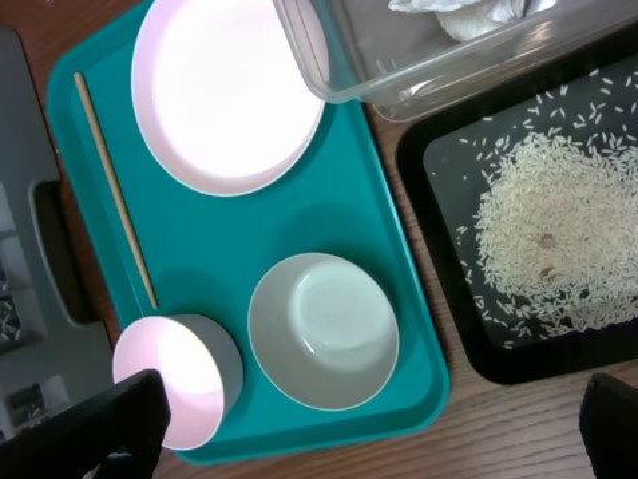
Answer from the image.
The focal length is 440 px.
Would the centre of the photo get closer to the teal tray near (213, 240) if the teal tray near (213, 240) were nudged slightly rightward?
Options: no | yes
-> yes
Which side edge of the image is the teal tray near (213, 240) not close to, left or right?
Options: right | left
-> right
